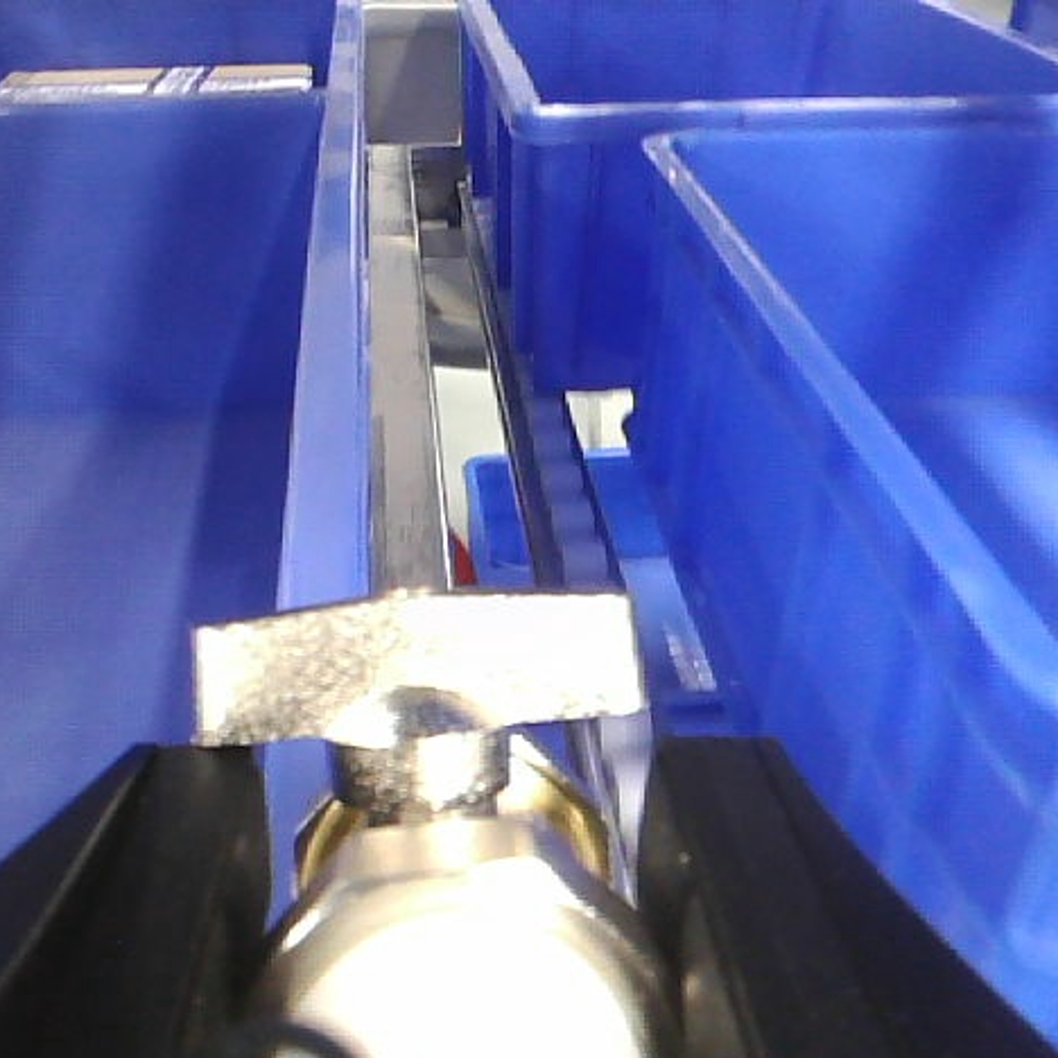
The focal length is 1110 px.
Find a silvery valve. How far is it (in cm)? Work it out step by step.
Location: (412, 679)
Edge pixels: (198, 728), (638, 677)
Span in pixels = sqrt((638 - 198)^2 + (728 - 677)^2) = 443 px
Actual span ≈ 4.4 cm
Distance from the camera = focal length * actual span / span in pixels = 1110 * 4.4 / 443 = 11.0 cm
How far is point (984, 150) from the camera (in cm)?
57.3
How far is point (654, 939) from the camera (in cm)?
9.8
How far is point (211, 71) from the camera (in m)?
0.98
